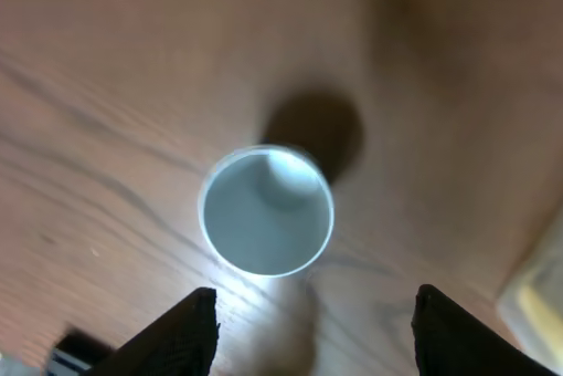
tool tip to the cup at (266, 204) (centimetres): 19.6
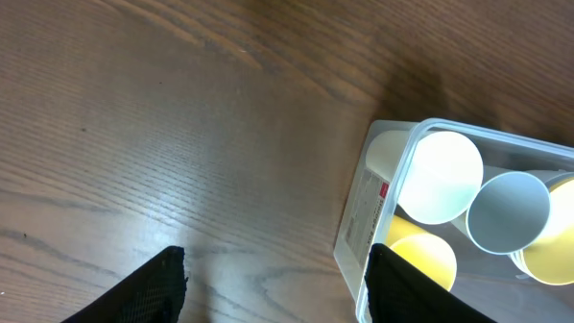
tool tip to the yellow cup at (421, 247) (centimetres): 22.6
